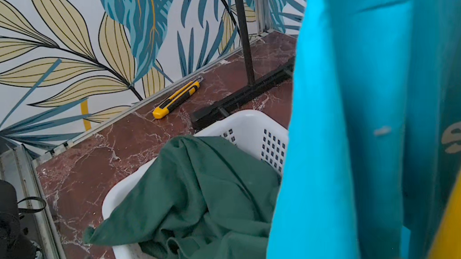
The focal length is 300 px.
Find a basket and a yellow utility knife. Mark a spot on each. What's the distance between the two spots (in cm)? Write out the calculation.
Basket: pixel (249, 127), depth ≈ 49.7 cm
Yellow utility knife: pixel (181, 95), depth ≈ 71.8 cm
Gap across the image ≈ 16.6 cm
Depth gap = 71.8 - 49.7 = 22.1 cm
Straight-line distance = √(gap across the image² + depth gap²) = √(16.6² + 22.1²) = 27.6 cm
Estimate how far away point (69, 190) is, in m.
0.568
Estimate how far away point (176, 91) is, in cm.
76.6
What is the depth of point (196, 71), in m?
0.860
